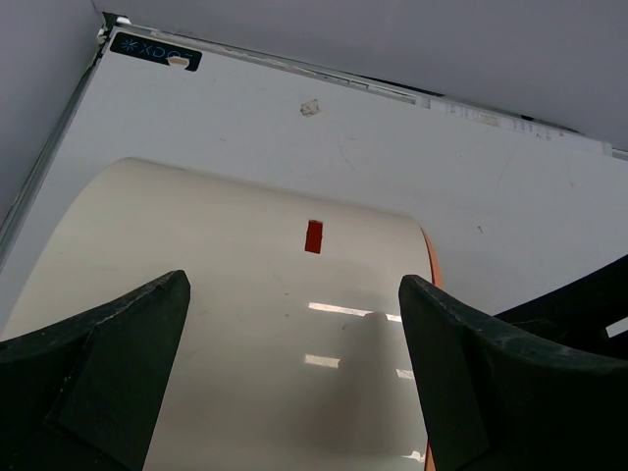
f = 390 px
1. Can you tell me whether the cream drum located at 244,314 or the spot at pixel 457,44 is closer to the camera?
The cream drum located at 244,314 sits closer.
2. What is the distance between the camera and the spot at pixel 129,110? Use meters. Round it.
Around 0.46 meters.
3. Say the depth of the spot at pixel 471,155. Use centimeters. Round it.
53 centimeters from the camera.
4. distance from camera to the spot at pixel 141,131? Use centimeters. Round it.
The depth is 45 centimeters.
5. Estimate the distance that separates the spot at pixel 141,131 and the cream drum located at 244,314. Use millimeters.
It comes to 377 millimeters.
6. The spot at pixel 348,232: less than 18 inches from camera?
Yes
